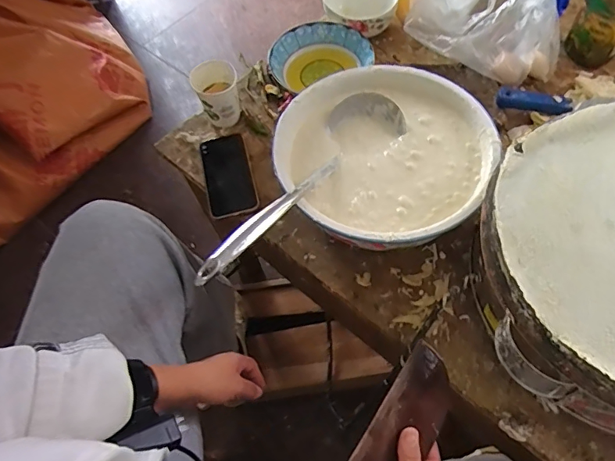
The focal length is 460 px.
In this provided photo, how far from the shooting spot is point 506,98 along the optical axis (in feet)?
2.407

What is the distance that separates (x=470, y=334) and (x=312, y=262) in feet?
0.754

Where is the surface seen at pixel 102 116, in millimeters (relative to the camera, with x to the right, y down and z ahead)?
(-578, -324, 1380)

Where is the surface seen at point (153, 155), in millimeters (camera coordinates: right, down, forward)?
(-423, -205, 1329)

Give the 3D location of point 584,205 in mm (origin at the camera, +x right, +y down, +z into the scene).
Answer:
(300, -27, 484)

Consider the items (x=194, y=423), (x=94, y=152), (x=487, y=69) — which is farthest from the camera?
(x=94, y=152)

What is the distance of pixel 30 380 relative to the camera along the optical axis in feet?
1.306

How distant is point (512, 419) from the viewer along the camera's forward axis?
1.699 ft

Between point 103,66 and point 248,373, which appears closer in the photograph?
point 248,373

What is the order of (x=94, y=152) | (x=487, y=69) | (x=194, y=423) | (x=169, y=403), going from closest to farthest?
(x=169, y=403)
(x=194, y=423)
(x=487, y=69)
(x=94, y=152)

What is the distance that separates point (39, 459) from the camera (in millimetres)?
254

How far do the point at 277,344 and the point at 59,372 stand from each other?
0.615 meters

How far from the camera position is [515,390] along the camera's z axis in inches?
21.25

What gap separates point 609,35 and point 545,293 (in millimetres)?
564

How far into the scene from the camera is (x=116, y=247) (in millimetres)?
545

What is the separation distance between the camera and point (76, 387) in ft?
1.364

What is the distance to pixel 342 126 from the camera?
2.233ft

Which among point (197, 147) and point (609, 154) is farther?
point (197, 147)

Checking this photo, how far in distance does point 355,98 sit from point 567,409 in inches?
19.30

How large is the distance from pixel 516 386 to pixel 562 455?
0.086m

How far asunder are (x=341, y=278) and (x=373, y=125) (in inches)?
9.07

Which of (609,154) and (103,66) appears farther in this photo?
(103,66)

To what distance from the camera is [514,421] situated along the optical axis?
51.7cm
